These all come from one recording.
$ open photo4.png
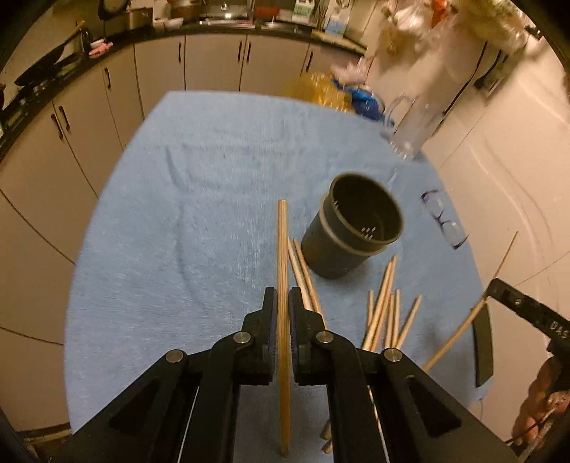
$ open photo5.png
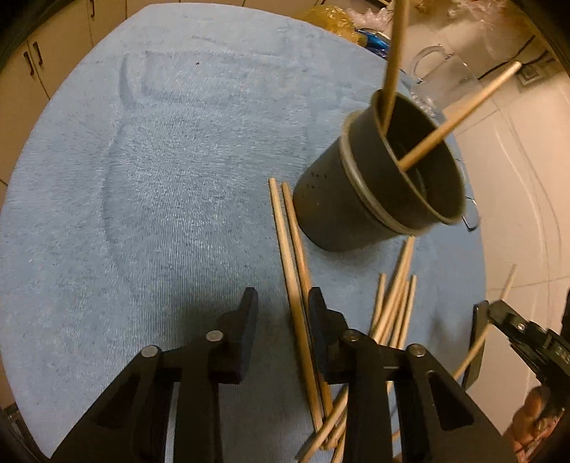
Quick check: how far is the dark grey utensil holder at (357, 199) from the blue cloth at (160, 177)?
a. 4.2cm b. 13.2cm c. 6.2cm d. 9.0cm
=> b.
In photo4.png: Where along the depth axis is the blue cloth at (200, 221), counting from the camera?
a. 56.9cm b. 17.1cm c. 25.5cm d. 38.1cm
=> c.
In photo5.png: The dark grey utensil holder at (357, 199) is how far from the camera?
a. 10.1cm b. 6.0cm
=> a.
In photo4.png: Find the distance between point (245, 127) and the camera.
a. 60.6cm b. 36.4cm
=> b.
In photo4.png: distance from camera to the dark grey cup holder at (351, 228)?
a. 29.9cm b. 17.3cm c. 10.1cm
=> b.
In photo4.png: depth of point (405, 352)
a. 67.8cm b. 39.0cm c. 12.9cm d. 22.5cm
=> d.
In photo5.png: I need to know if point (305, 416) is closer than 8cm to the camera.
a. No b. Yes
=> a.
